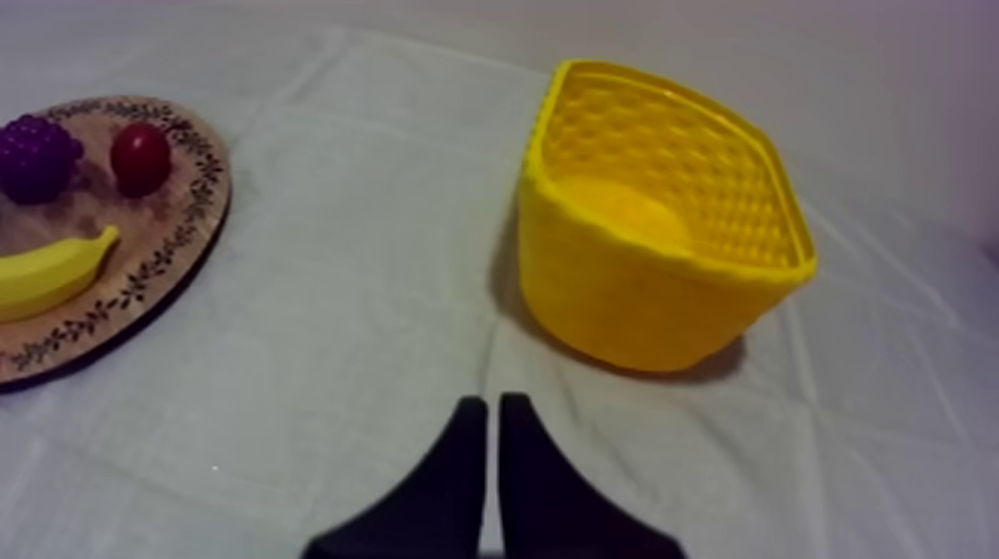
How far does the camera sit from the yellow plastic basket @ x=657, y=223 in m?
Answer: 0.463 m.
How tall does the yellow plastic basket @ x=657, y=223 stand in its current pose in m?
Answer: 0.107 m.
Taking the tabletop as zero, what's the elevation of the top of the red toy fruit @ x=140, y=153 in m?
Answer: 0.041 m.
